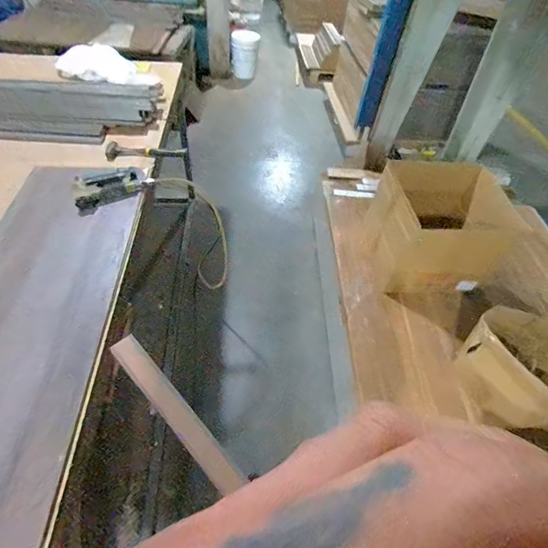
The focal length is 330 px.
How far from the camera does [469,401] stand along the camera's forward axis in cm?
119.8

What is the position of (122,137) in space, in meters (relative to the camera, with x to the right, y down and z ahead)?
(-0.562, -0.508, 1.217)

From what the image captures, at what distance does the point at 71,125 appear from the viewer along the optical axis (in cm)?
117.8

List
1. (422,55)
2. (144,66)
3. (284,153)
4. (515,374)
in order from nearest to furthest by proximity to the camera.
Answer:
1. (515,374)
2. (144,66)
3. (422,55)
4. (284,153)

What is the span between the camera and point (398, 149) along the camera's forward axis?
2.142 meters

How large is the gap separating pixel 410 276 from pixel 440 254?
0.157 meters

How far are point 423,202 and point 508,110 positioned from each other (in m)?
0.813

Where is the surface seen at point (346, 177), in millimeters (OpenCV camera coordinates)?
(446, -594, 2039)

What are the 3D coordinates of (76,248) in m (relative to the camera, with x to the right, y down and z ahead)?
(-0.564, -0.073, 0.941)

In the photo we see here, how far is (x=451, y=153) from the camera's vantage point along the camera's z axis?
2131 mm

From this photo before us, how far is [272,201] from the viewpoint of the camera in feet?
7.832

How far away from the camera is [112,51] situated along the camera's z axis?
1.429 meters

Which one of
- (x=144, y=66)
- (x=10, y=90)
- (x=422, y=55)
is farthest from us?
(x=422, y=55)

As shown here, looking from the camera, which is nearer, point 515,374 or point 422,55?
point 515,374

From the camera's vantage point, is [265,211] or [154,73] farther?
[265,211]

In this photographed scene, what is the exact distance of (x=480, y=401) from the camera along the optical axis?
1167 millimetres

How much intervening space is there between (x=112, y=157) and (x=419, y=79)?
5.455ft

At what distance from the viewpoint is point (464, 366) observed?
122.8 cm

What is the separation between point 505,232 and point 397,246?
45.2cm

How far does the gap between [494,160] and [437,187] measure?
2.416 ft

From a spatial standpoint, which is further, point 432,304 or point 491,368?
point 432,304

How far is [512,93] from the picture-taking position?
1793mm

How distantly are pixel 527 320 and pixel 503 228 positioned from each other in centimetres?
42.6
